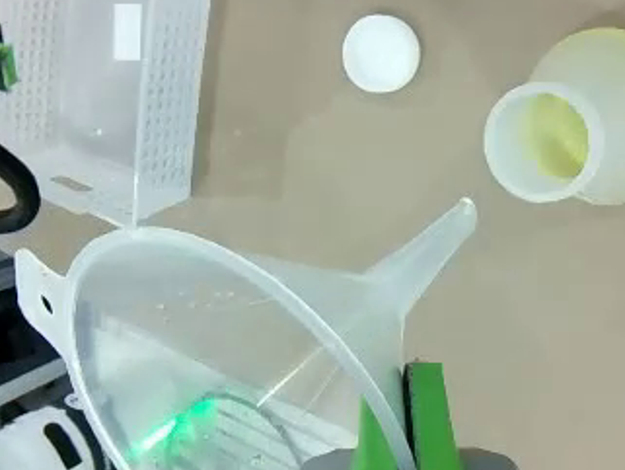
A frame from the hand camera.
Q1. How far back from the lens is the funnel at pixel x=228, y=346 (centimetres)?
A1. 17.1

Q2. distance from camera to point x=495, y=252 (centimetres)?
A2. 46.1

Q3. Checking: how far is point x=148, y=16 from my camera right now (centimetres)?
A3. 48.5

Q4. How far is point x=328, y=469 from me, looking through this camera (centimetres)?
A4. 11.8

